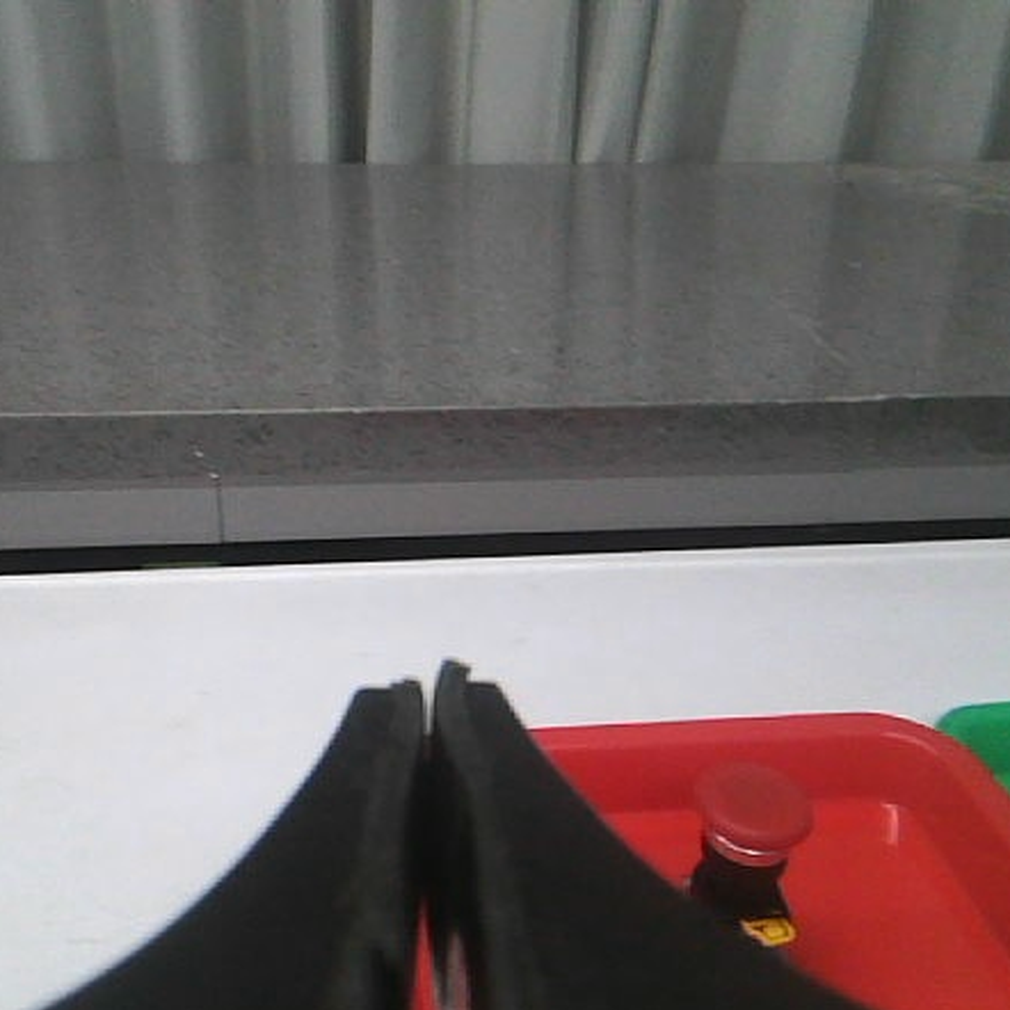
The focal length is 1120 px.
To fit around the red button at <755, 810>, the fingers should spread 3.5 centimetres.
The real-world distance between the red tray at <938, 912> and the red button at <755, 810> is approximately 12.2 centimetres.
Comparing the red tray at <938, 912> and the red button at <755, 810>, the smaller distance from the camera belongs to the red button.
